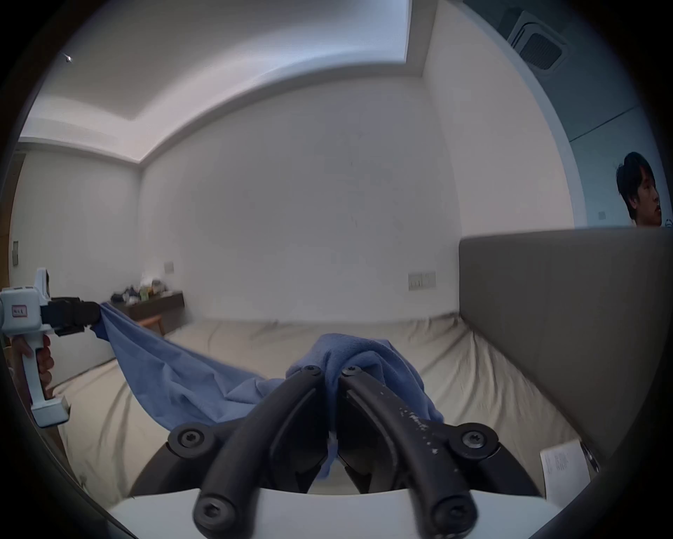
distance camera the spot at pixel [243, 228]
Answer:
~1322 millimetres
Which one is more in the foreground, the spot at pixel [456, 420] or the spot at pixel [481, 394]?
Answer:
the spot at pixel [456, 420]
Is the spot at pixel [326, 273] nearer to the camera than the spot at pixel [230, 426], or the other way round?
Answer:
the spot at pixel [230, 426]
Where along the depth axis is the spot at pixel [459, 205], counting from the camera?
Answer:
~1063 millimetres
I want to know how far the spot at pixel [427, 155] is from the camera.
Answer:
~1069 millimetres
